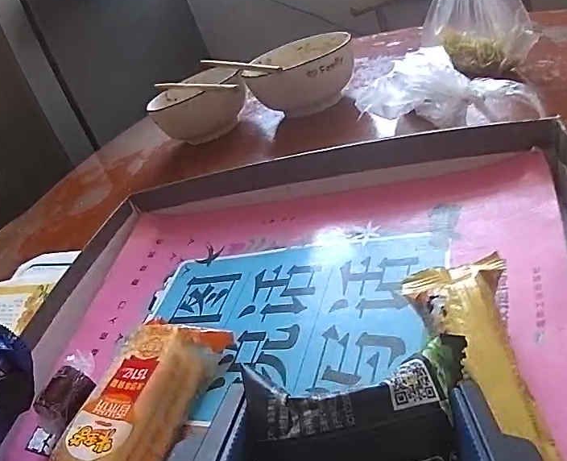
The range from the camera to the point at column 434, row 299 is 6.5 inches.
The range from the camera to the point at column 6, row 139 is 37.6 inches.
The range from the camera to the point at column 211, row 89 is 18.1 inches.
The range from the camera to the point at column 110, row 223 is 13.6 inches.
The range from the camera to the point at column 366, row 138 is 15.6 inches.
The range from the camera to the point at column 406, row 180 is 11.2 inches.
